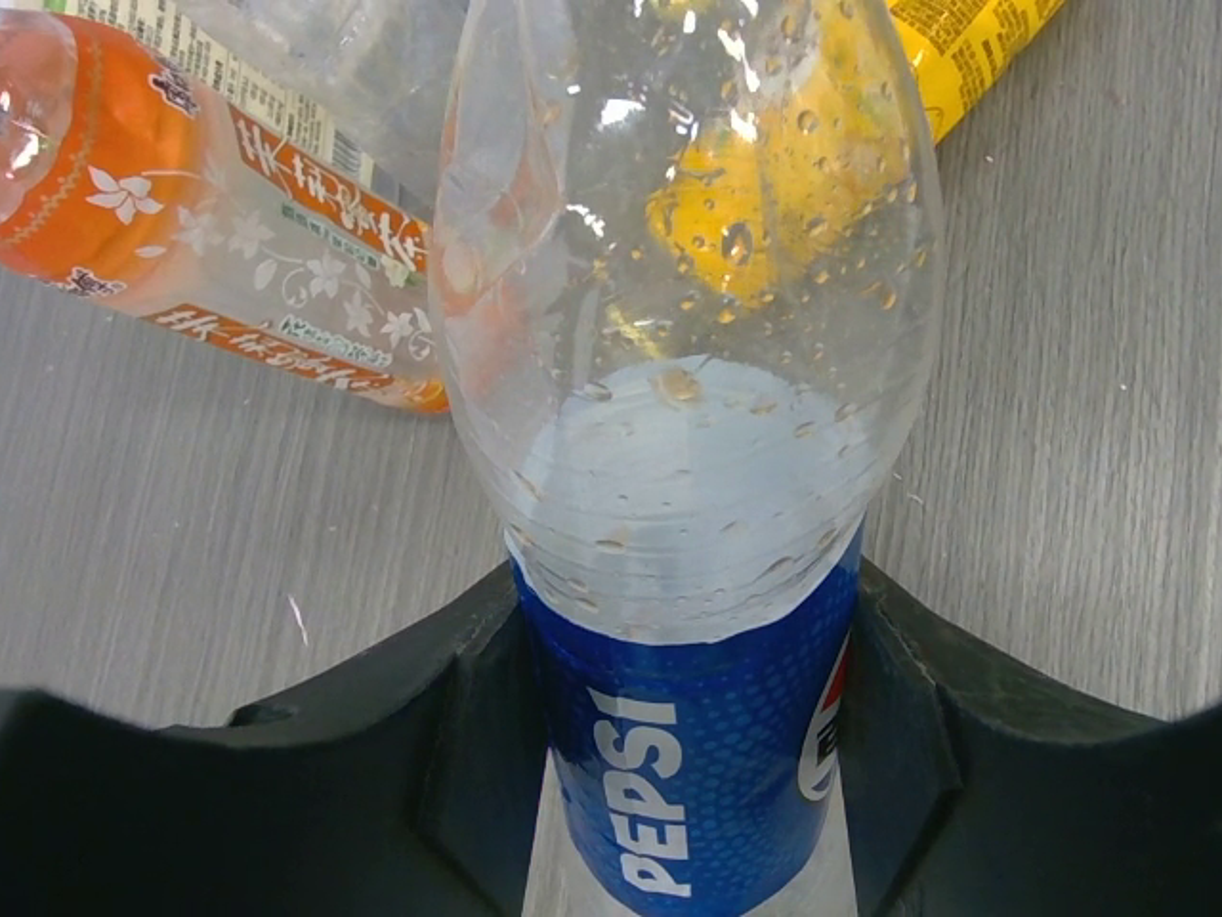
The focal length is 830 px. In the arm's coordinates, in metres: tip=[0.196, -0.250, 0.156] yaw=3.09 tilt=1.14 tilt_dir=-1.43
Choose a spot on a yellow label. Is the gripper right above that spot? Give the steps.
Yellow label: pixel (976, 46)
Going straight down, the gripper lands at: (853, 605)
Gap right in the image: about 0.055 m
Gap up in the image: about 0.162 m
Image right, in the arm's axes = (cos(yaw), sin(yaw)) = (cos(3.09), sin(3.09)) = (-0.999, 0.052)
Image up, in the arm's axes = (-sin(yaw), cos(yaw)) = (-0.052, -0.999)
Move = gap right * image right + gap up * image up = 0.055 * (-0.999, 0.052) + 0.162 * (-0.052, -0.999) = (-0.063, -0.159) m
New position = tip + move = (0.196, -0.250) + (-0.063, -0.159) = (0.133, -0.409) m
Length of the move = sqrt((-0.063)^2 + (-0.159)^2) = 0.171 m
Lined up (within 0.02 m)? 0.171 >= 0.02, so no
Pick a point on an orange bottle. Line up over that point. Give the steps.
Orange bottle: pixel (111, 180)
Going straight down, the gripper lands at: (853, 605)
Gap right in the image: about -0.133 m
Gap up in the image: about 0.090 m
Image right, in the arm's axes = (cos(yaw), sin(yaw)) = (cos(3.09), sin(3.09)) = (-0.999, 0.052)
Image up, in the arm's axes = (-sin(yaw), cos(yaw)) = (-0.052, -0.999)
Move = gap right * image right + gap up * image up = -0.133 * (-0.999, 0.052) + 0.090 * (-0.052, -0.999) = (0.128, -0.097) m
New position = tip + move = (0.196, -0.250) + (0.128, -0.097) = (0.324, -0.347) m
Length of the move = sqrt(0.128^2 + (-0.097)^2) = 0.161 m
Already lined up (within 0.02 m)? 0.161 >= 0.02, so no
